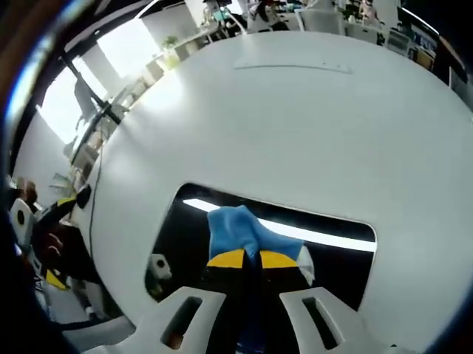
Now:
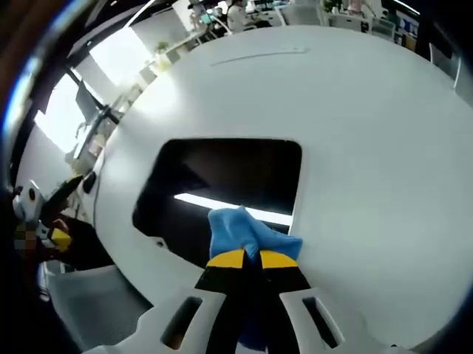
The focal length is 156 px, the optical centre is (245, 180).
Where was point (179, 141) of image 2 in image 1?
[203, 190]
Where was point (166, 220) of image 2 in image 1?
hidden
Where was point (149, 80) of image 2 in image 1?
[156, 74]
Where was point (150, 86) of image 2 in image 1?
[157, 83]
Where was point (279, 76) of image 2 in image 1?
[334, 105]
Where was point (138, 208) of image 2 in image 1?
[150, 273]
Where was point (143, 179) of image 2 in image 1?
[151, 231]
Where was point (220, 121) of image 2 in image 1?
[265, 168]
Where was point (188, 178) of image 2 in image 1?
hidden
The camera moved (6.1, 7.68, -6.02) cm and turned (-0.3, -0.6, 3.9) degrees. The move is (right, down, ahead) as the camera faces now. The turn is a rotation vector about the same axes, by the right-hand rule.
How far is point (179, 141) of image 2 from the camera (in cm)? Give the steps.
Same point in image 1: (203, 190)
Lens distortion: too large to triangulate
Depth by eye ≈ 23.2 cm
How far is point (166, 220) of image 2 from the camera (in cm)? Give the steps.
Same point in image 1: hidden, so can't triangulate
Depth by eye ≈ 17.4 cm
